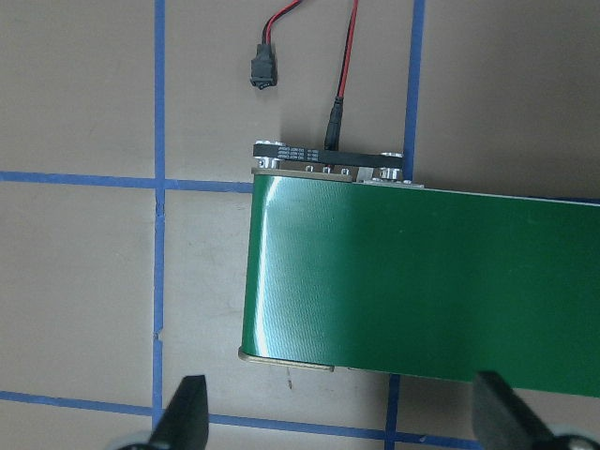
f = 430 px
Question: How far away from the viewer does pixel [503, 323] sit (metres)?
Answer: 0.34

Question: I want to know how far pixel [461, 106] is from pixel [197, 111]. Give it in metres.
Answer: 0.25

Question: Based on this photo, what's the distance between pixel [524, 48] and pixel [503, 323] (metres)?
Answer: 0.24

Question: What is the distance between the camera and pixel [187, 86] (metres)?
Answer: 0.42

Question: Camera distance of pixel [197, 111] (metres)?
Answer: 0.42

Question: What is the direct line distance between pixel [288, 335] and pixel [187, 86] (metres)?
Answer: 0.25

